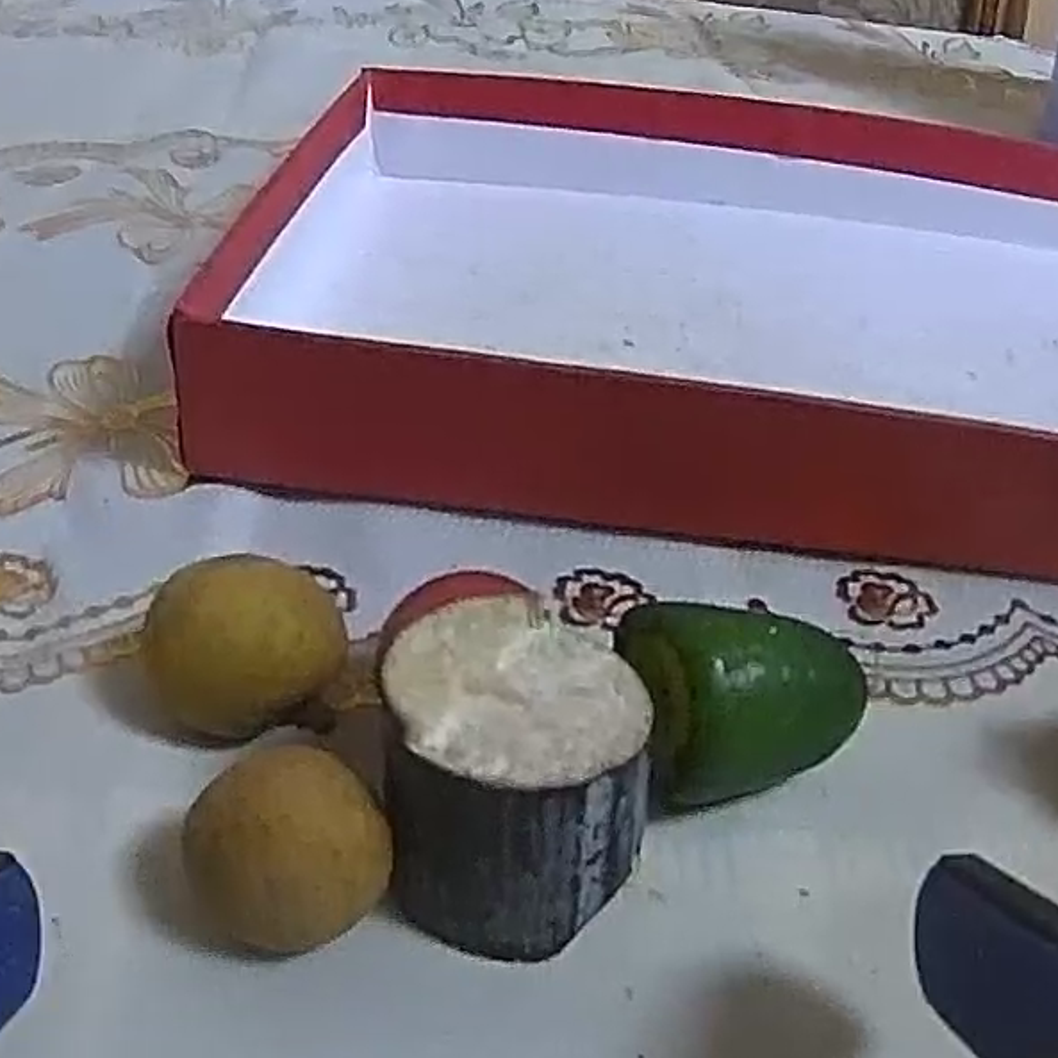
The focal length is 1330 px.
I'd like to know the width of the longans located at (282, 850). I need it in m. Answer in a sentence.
The longans located at (282, 850) measures 0.025 m across.
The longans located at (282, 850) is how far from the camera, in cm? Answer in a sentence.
The longans located at (282, 850) has a depth from the camera of 15.5 cm.
